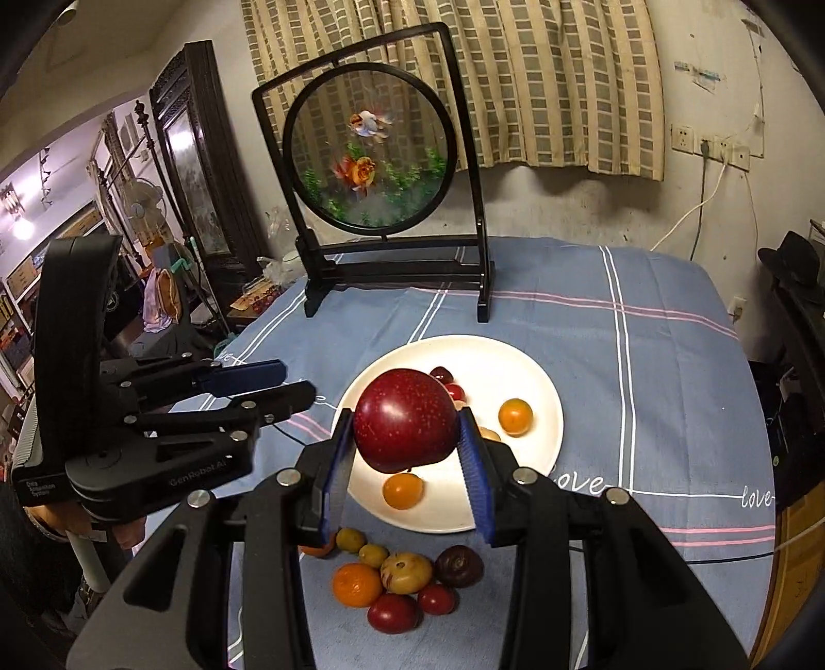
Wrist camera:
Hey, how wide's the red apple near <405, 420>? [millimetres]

36mm

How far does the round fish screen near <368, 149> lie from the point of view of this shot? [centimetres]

42.4cm

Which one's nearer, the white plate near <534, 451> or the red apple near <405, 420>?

the red apple

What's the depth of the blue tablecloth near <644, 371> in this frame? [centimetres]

31.7cm

